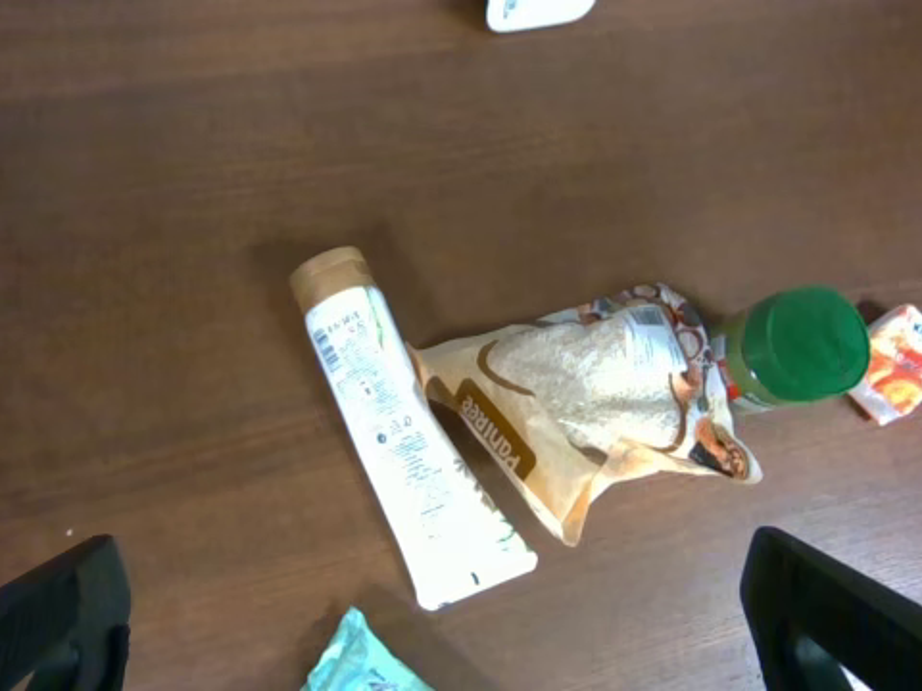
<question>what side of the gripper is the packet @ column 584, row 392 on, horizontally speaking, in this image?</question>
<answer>Right</answer>
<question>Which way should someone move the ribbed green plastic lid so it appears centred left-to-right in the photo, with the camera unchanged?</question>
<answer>Left</answer>
